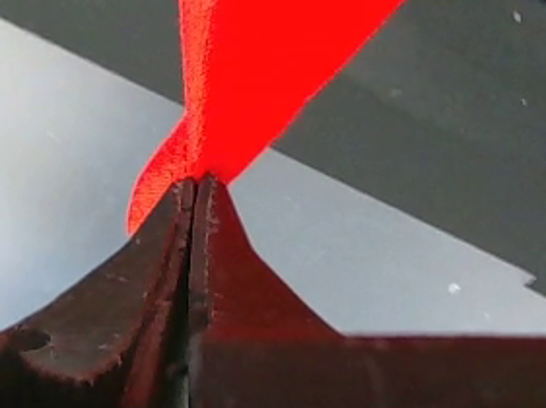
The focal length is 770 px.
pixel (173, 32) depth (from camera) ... 11.9 in.
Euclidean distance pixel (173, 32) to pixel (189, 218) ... 7.7 in.
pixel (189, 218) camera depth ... 4.8 in.
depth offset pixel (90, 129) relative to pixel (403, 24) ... 3.4 in.
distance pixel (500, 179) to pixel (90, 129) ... 7.3 in.
